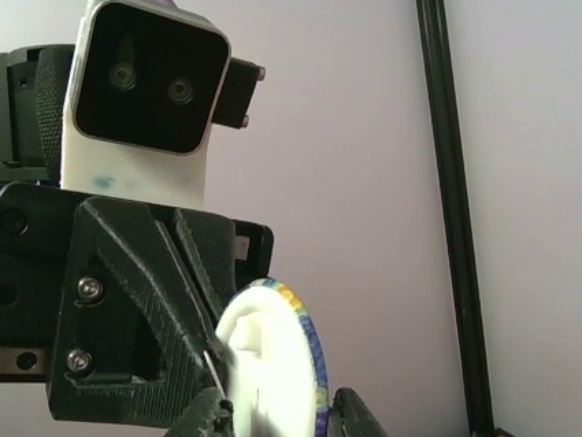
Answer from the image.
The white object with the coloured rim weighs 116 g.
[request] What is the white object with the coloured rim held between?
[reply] The black gripper fingers
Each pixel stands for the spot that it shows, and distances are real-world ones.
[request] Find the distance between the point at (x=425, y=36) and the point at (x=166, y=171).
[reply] 29.0 inches.
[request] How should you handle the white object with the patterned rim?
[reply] Grip it gently but securely by its edge so it doesn't slip or get damaged.
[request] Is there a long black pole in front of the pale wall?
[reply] Yes, a long black pole runs down the right side of the view.
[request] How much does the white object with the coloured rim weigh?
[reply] It weighs 116 g.
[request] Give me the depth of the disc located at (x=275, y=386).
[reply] 3.6 inches.
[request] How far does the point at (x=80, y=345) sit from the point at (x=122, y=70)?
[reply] 3.2 inches.
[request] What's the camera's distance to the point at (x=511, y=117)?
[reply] 28.8 inches.
